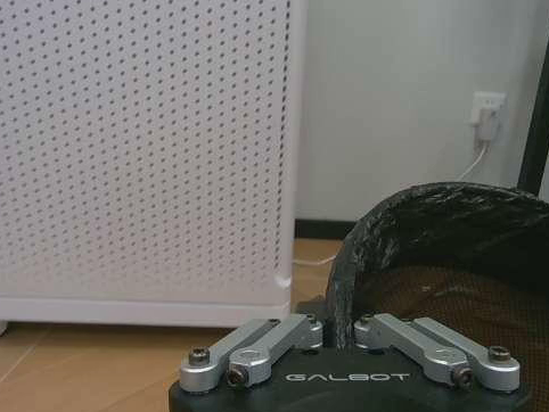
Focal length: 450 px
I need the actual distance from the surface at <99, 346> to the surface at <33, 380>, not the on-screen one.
10.6 centimetres.
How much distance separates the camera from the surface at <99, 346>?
78.3 centimetres.
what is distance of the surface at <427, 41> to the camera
107.9 centimetres.
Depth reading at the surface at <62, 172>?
67.7 centimetres.
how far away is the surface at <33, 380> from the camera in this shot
70.6 centimetres.
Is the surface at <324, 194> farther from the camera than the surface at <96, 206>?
Yes.
